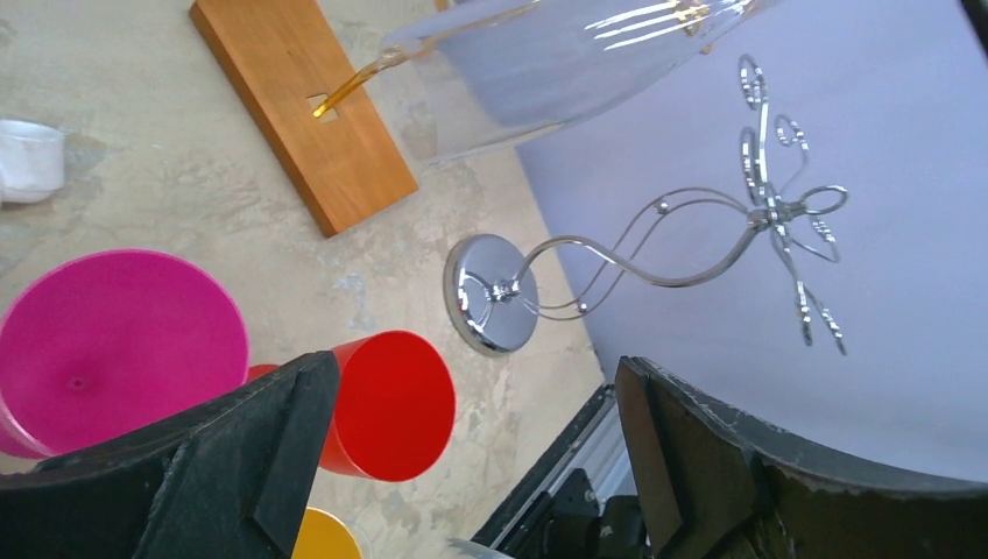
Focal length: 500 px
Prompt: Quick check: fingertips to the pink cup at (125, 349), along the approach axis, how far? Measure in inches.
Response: 2.6

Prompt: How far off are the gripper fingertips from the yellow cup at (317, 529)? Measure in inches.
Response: 6.2

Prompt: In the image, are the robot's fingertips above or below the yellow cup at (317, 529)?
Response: above

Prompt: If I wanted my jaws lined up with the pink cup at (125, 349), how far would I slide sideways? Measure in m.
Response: 0.189 to the left

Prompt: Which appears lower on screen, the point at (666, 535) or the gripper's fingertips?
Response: the point at (666, 535)

